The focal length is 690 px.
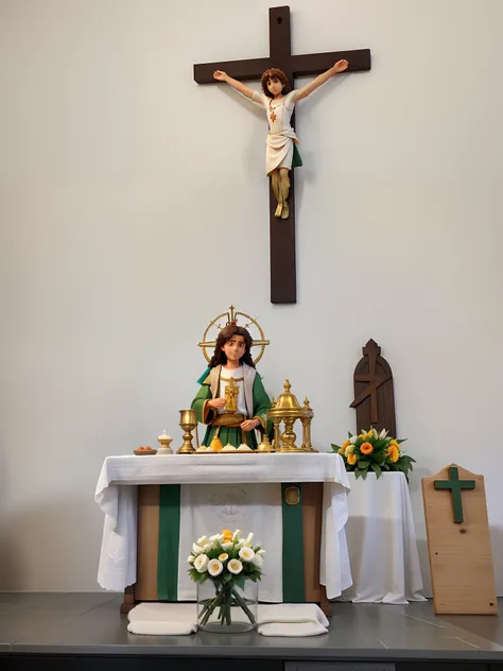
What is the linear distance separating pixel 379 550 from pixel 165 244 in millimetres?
2825

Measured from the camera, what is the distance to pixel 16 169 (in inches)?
228

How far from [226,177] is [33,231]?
1642mm

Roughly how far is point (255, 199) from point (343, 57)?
1347mm

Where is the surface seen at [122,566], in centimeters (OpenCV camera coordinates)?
(-66, 119, 356)

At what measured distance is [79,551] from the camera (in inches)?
200

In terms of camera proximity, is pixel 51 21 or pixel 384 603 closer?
pixel 384 603

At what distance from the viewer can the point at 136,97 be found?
5809 mm

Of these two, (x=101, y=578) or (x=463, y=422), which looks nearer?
(x=101, y=578)

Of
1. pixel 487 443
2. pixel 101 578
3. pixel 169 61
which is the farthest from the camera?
pixel 169 61

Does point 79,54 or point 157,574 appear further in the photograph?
point 79,54

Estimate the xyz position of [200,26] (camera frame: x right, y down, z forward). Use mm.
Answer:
(-439, -2640, 5910)

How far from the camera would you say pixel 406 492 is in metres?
4.43

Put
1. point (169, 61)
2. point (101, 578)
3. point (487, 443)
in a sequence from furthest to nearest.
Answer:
point (169, 61)
point (487, 443)
point (101, 578)

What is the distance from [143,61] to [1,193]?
164cm

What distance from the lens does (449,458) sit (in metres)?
4.97

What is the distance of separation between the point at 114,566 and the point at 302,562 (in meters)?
0.98

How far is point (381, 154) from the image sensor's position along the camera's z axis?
5.49m

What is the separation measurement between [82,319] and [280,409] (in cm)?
232

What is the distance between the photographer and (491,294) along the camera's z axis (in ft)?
16.9

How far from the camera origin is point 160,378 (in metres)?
5.31

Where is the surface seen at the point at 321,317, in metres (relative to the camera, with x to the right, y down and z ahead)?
(0.53, -0.13, 5.29)

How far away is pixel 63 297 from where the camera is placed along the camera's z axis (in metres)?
5.52
